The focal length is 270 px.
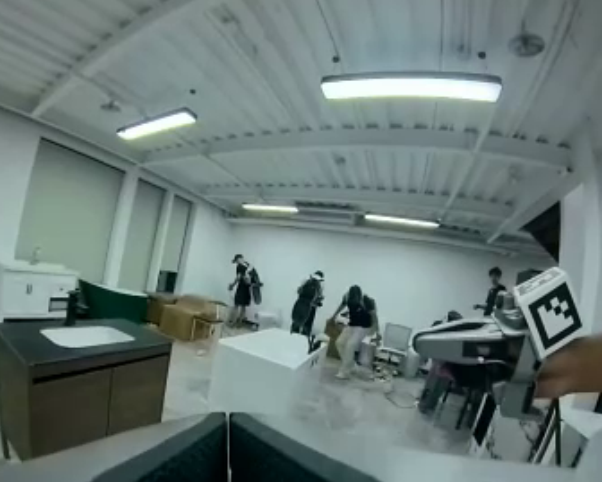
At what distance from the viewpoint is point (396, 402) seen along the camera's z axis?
310.4cm

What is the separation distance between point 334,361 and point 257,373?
3.051 m

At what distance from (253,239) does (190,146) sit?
10.167 ft

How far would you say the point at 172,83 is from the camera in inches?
90.33

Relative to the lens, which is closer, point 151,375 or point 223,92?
point 151,375

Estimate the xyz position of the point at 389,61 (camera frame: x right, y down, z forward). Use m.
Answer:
(0.718, -1.353, 1.960)

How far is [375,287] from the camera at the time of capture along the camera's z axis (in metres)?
5.370

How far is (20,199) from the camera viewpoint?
2.217 m

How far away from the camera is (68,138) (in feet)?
9.329

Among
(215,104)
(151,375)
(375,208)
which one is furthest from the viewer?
(375,208)

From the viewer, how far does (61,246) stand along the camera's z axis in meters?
2.837

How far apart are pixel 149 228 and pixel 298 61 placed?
383.1 cm

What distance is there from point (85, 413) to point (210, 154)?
10.881 ft

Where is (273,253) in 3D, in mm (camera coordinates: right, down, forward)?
(-603, 272, 5998)

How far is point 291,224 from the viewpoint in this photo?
18.919 feet

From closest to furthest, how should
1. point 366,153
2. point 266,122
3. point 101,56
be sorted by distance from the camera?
1. point 101,56
2. point 266,122
3. point 366,153

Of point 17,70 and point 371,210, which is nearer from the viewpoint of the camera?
point 17,70

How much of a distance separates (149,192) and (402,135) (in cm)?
408.2

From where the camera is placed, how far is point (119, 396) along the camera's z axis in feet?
2.928

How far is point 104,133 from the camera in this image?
10.510 feet

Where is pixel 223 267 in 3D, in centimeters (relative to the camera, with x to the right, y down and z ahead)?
(-166.1, 56.4, 563.5)

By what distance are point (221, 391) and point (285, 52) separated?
9.190 ft

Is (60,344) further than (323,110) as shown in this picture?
No
